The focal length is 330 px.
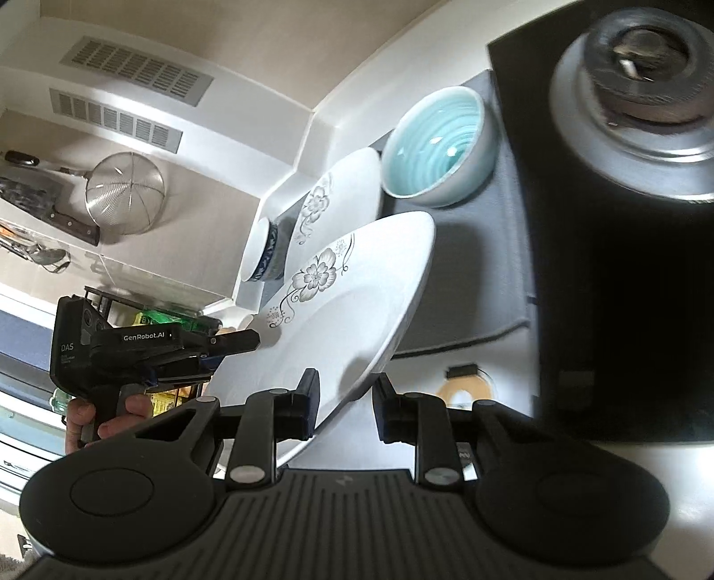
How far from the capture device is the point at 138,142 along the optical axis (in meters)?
0.484

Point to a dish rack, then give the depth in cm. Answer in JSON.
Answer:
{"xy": [147, 312], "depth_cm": 82.4}

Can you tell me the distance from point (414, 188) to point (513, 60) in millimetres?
158

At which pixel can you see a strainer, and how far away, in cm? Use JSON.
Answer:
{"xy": [125, 192], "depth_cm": 46.4}

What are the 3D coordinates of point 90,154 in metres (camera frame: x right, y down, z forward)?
(-0.514, -0.289, 0.447)

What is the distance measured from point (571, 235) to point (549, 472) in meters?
0.154

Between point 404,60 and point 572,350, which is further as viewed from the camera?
point 404,60

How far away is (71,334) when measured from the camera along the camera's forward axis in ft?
0.752

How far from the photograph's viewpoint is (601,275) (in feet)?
0.456

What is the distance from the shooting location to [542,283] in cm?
17.2

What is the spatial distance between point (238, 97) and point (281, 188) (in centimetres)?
19.7

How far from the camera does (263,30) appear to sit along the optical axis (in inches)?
14.83

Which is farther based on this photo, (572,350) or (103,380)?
(103,380)

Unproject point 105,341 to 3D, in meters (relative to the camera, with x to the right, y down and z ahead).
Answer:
(-0.213, 0.034, 0.226)

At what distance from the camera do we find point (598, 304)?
0.138 meters

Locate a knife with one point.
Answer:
(53,210)

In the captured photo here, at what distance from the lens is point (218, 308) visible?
71.2 cm

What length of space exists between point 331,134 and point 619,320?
1.850 feet

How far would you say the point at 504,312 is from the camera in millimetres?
197

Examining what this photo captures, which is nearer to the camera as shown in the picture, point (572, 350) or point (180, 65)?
point (572, 350)
